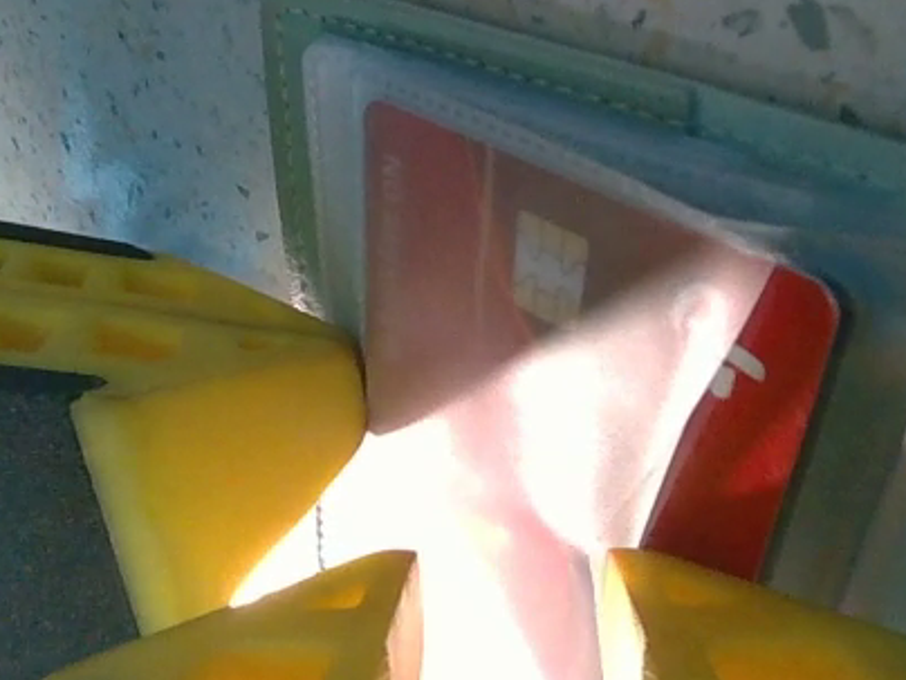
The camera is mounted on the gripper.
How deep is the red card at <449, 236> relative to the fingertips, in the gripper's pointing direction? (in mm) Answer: approx. 20 millimetres
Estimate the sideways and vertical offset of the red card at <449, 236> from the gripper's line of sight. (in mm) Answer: left: 7 millimetres, up: 33 millimetres
